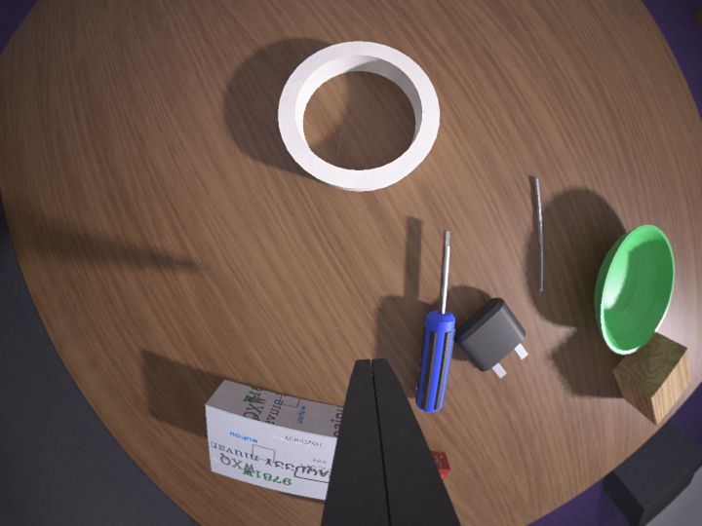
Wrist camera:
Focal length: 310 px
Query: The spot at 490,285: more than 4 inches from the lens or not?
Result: Yes.
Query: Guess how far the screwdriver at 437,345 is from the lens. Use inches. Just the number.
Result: 8
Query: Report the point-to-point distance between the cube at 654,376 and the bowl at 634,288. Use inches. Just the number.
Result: 3
